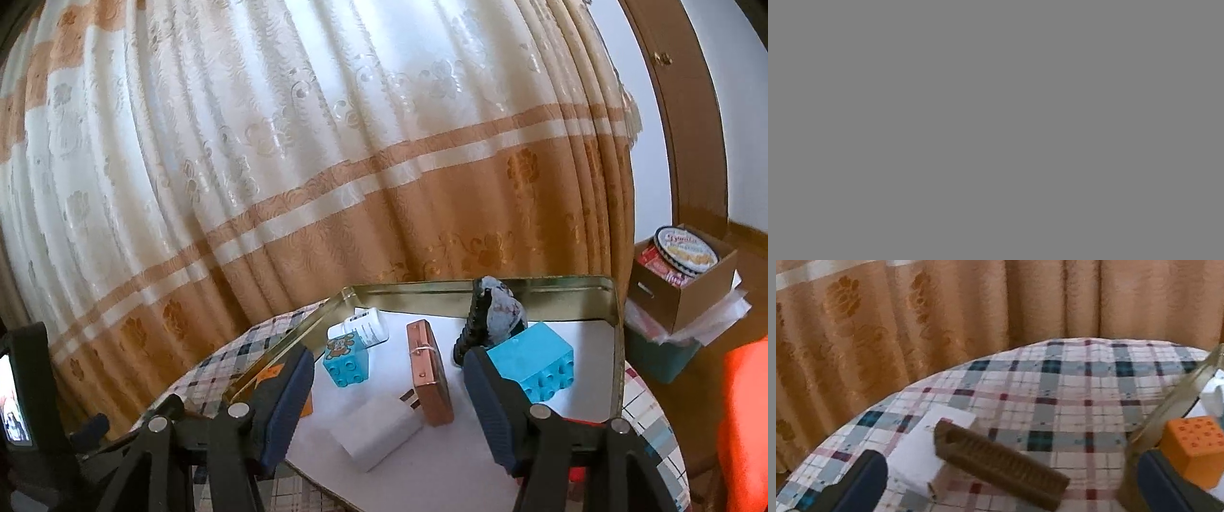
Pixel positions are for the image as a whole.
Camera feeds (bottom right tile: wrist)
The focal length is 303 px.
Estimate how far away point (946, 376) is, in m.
0.328
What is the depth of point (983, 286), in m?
0.424
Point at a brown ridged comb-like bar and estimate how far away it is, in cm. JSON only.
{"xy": [1003, 463], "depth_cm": 19.2}
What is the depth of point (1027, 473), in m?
0.189
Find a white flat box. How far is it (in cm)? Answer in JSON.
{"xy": [931, 448], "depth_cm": 20.8}
